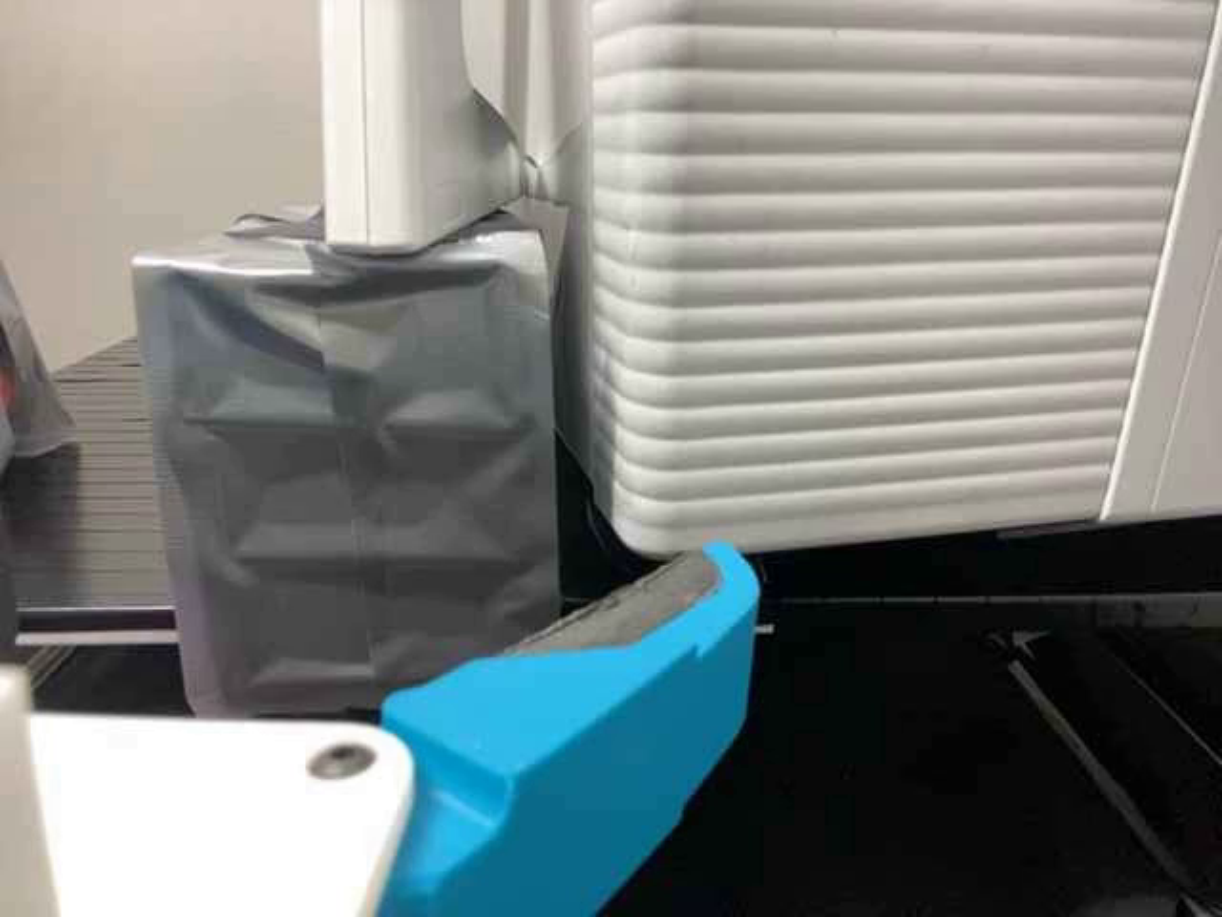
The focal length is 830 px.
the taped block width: 9.4 cm.
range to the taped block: 20.0 cm.
